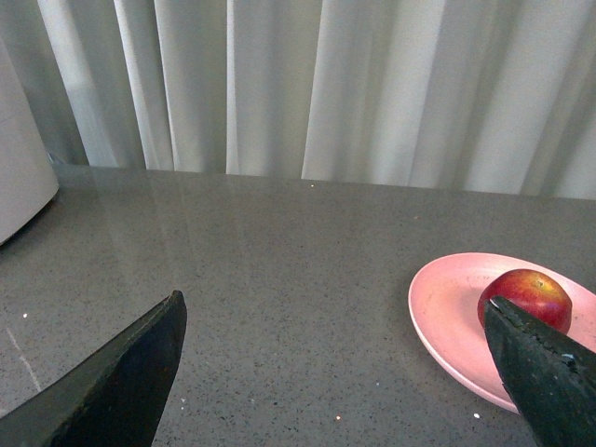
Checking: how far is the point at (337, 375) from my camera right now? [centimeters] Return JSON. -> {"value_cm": 35.7}
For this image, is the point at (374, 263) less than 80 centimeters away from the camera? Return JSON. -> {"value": true}
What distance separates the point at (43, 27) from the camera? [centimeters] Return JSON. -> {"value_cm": 66.6}
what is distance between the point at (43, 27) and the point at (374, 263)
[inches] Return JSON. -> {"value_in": 28.2}
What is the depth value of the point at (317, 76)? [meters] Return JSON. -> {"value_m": 0.620}
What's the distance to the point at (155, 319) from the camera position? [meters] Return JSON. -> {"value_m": 0.085}
